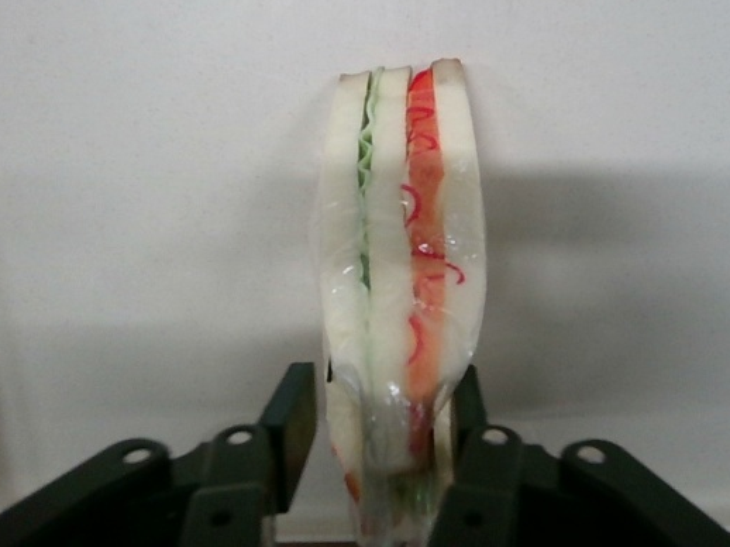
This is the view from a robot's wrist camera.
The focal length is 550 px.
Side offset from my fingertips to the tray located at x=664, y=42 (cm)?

right by 10.3 centimeters

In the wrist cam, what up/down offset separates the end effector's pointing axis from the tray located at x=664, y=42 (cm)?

up by 10.9 centimeters

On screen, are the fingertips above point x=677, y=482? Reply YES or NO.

YES

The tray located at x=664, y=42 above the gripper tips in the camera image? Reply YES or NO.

YES

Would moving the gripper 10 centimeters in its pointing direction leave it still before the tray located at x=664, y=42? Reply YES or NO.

NO

